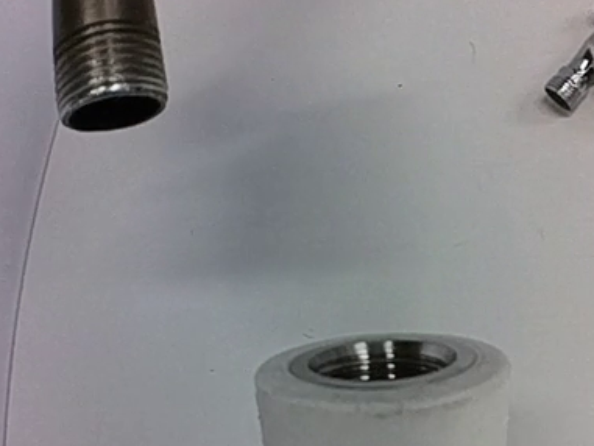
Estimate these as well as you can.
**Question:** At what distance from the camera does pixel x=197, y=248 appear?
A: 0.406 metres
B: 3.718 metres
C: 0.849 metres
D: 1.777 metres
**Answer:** A

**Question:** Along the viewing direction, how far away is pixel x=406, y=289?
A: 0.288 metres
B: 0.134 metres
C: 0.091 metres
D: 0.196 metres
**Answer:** A

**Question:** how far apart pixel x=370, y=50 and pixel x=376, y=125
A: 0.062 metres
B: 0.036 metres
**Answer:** A

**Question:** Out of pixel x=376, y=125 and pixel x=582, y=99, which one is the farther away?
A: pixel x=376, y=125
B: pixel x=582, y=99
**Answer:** A

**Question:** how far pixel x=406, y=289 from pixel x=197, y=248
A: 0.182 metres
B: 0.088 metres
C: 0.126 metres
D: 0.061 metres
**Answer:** A

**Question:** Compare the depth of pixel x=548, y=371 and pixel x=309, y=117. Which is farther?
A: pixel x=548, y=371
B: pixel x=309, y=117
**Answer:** B

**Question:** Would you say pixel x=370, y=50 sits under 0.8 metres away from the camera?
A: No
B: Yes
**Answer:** B

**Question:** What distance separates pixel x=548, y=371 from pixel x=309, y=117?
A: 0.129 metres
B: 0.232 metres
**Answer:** B

